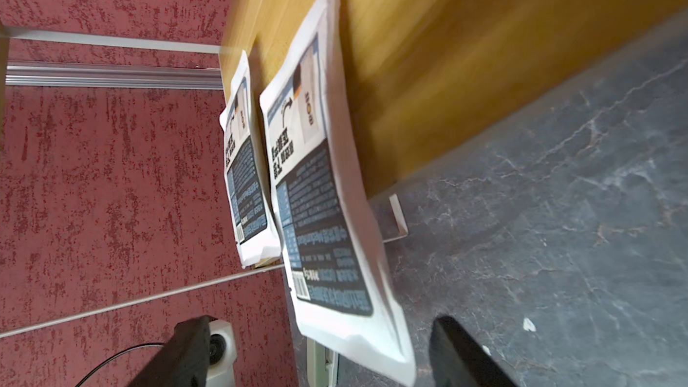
[INFO] distance, fingertips to the white grey-blue-labelled coffee pouch at (347, 310): 2.3cm
